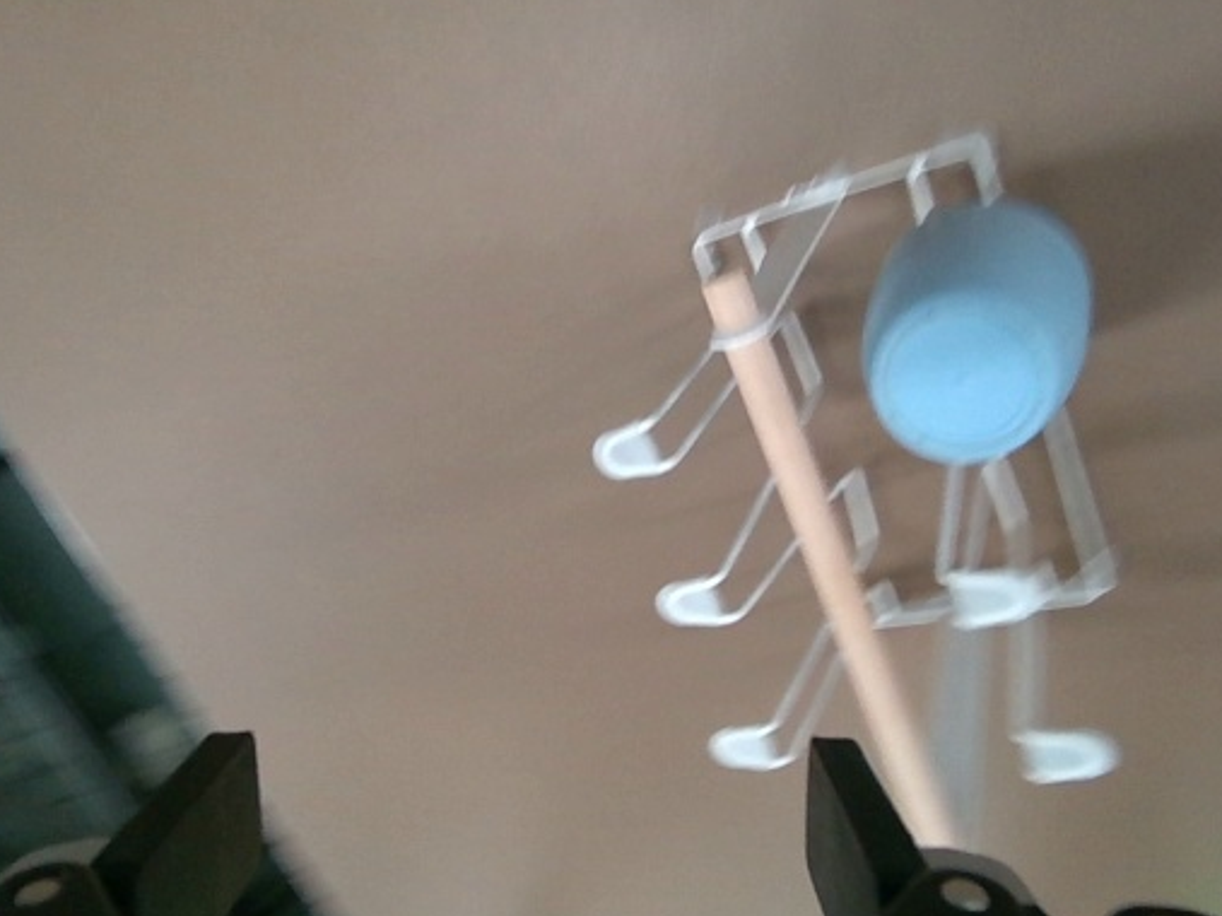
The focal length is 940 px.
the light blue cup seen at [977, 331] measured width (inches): 2.6
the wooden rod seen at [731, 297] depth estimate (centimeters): 27.2
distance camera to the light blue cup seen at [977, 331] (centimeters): 25.7
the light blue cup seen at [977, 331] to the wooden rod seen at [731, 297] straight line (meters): 0.068
